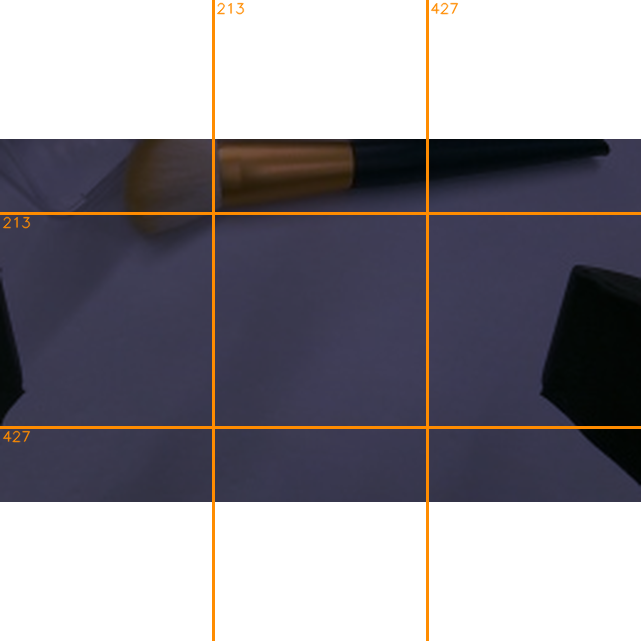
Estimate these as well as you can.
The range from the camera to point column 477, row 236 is 20 centimeters.
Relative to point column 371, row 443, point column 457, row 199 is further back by 3 centimeters.
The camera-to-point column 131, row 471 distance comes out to 16 centimeters.
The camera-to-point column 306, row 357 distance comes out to 18 centimeters.
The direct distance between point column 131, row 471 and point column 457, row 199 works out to 15 centimeters.
